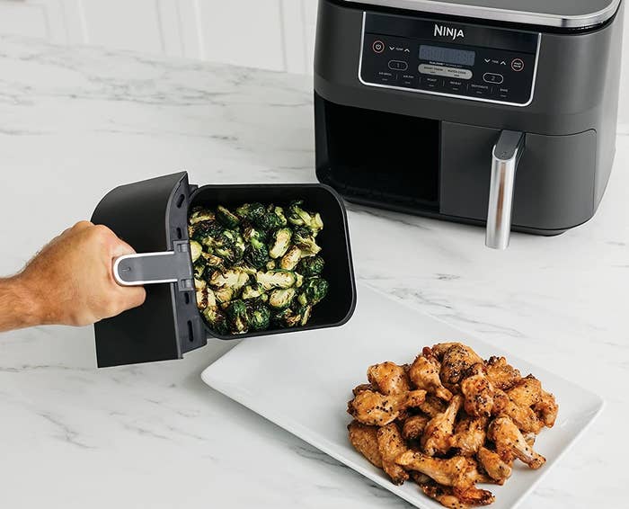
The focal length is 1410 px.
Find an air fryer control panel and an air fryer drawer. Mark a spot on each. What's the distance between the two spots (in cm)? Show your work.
Air fryer control panel: pixel (448, 59), depth ≈ 164.6 cm
Air fryer drawer: pixel (536, 176), depth ≈ 167.4 cm
Offset in the image plane ≈ 17.3 cm
Depth offset = 167.4 - 164.6 = 2.8 cm
Straight-line distance = √(offset in the image plane² + depth offset²) = √(17.3² + 2.8²) = 17.5 cm
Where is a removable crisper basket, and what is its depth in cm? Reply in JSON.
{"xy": [326, 240], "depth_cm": 162.1}
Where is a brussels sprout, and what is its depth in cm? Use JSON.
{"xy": [276, 279], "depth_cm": 155.8}
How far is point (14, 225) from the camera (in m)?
1.864
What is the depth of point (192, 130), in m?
2.038
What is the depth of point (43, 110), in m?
2.121
